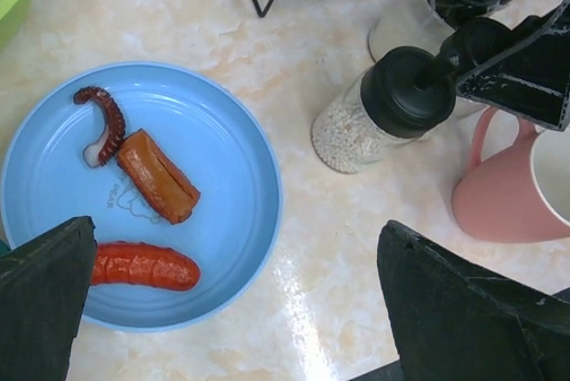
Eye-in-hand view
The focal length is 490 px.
Query: If this photo were flipped left-to-right, would the sausage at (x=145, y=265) appear to the right or left of the pink mug?
Result: Right.
Query: With x counting up from the image's left edge, would assigning the pink mug's x to the sausage by mistake give an x that is too small or too large?
Result: Too large.
Query: From the wrist camera's view, if the gripper slides left, is it moving away from or toward the black-lidded jar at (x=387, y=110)?
Result: Away from.
Query: To set a cup down right next to the black-lidded jar, which side of the image should it go on, left or right?
Result: Right.
